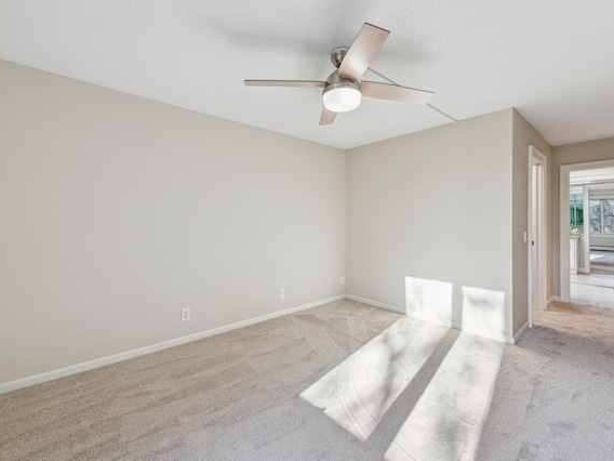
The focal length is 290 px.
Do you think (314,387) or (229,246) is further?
(229,246)

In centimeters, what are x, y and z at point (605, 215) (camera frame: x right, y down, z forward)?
(947, -47, 893)

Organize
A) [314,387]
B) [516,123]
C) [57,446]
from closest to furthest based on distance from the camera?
[57,446], [314,387], [516,123]

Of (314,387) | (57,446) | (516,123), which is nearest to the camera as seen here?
(57,446)

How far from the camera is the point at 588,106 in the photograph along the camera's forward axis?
291 centimetres

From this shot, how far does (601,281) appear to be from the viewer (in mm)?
5874

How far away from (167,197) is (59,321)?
53.5 inches

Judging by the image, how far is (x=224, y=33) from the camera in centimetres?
189

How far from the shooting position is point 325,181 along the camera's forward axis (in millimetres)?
4550

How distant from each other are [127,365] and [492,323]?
364cm

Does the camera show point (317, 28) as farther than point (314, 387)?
No

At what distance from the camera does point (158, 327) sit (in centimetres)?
301

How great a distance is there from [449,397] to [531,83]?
265 cm

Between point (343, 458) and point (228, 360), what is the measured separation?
149 centimetres

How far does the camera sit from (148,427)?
188cm

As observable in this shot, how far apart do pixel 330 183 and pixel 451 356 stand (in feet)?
9.44

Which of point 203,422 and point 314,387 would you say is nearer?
point 203,422

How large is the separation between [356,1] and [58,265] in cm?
292

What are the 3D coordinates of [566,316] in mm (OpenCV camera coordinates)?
(3468, 1143, 3782)

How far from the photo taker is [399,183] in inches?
159

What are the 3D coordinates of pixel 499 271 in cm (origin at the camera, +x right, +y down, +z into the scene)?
(206, 43, 306)

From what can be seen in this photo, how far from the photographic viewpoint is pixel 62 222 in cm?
253

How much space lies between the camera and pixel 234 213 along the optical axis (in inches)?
140
